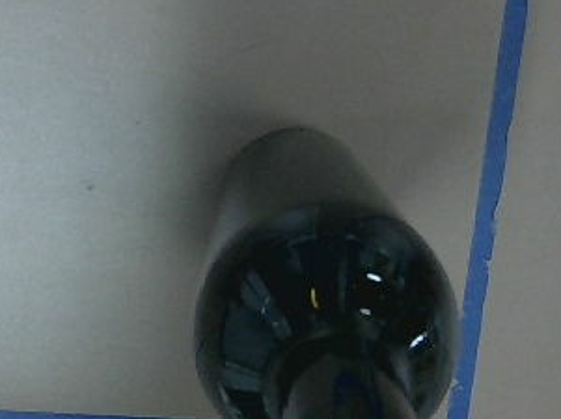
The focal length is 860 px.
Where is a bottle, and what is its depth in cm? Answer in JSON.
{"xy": [327, 323], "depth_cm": 20.5}
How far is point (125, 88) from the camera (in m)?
0.37
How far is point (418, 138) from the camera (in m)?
0.37
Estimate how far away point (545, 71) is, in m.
0.37
